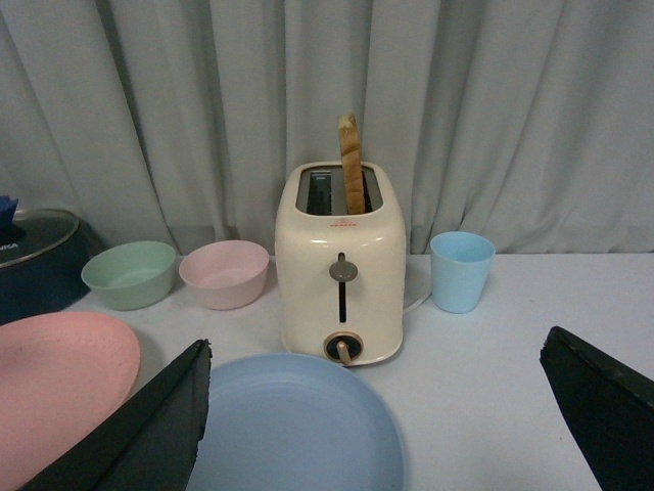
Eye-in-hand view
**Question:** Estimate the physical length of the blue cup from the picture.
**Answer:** 100 mm

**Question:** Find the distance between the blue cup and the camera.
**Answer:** 461 mm

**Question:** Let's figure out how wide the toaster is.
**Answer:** 121 mm

